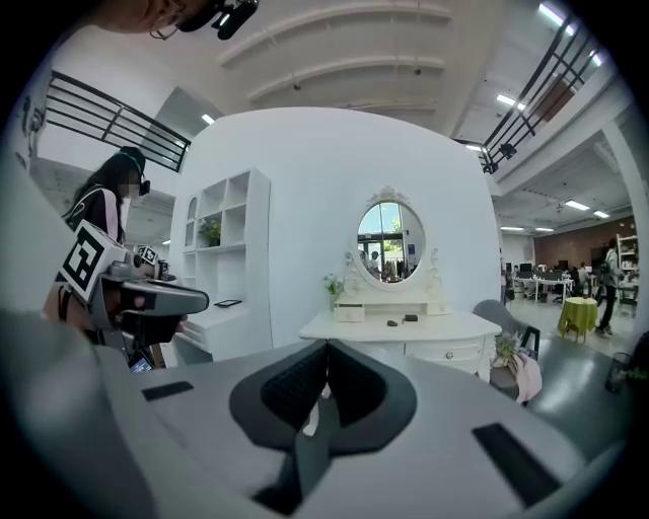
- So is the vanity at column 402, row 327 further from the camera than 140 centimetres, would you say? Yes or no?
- No
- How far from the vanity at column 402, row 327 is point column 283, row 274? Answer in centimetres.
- 93.9 centimetres or so.
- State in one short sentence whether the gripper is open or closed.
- The gripper looks closed, or very nearly so.
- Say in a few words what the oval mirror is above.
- The white dressing table.
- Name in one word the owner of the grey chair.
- Unknown
